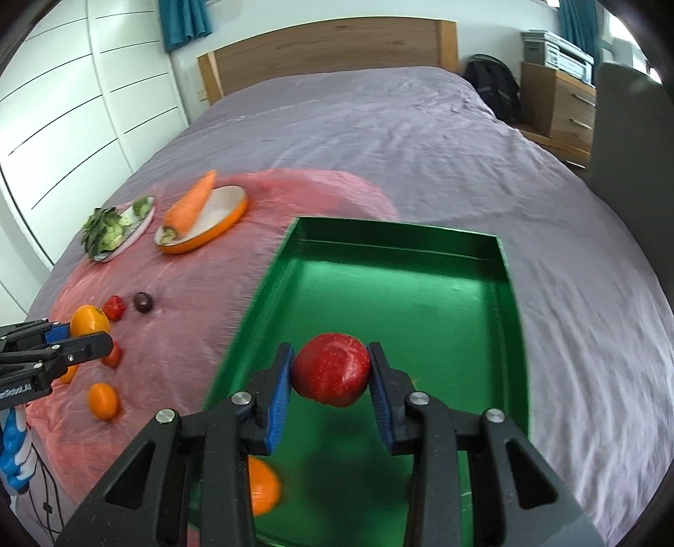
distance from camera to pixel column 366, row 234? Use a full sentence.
As far as I can tell, pixel column 366, row 234 is 0.262 m from the camera.

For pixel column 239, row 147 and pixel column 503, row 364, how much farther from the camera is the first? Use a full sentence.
Subtracting the depth of pixel column 503, row 364 from that of pixel column 239, row 147 gives 0.425 m.

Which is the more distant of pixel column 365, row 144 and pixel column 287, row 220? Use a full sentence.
Of pixel column 365, row 144 and pixel column 287, row 220, the camera is farther from pixel column 365, row 144.

